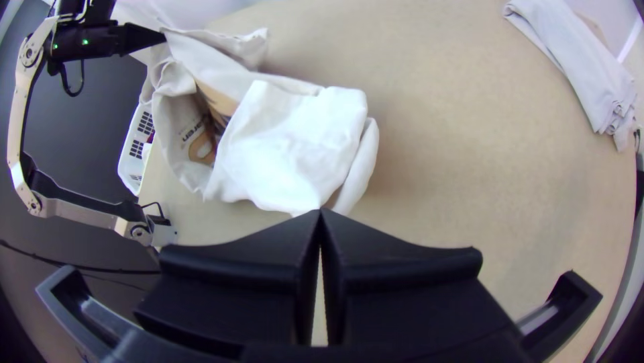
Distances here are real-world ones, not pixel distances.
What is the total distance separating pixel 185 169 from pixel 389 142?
0.320 m

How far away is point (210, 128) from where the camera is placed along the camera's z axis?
13.98 inches

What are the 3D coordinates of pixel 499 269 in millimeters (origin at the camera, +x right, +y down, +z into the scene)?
(213, 140, 190)

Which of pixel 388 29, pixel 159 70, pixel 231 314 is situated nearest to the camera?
pixel 231 314

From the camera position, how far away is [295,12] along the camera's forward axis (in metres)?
0.470

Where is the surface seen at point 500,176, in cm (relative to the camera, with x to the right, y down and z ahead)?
(21.9, 2.7, 22.2)

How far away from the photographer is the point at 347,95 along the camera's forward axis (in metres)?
0.243

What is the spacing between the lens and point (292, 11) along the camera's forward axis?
47.5 centimetres

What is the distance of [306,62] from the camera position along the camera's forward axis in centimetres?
40.2

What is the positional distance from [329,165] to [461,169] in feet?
0.555

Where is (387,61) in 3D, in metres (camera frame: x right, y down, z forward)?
(0.102, -0.145, 0.332)

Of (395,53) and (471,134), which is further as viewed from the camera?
(395,53)

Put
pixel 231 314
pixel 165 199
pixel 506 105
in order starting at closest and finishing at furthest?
pixel 231 314
pixel 506 105
pixel 165 199

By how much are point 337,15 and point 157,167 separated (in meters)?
0.636

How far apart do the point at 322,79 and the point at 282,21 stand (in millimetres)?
240

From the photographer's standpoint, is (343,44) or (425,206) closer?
(425,206)

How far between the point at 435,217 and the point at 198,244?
0.435 meters

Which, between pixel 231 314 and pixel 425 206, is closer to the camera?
pixel 231 314

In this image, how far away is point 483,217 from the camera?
0.722ft

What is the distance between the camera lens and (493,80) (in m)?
0.250

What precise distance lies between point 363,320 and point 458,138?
28.6cm

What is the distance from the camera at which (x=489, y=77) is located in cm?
25.4

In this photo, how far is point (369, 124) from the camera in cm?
23.0
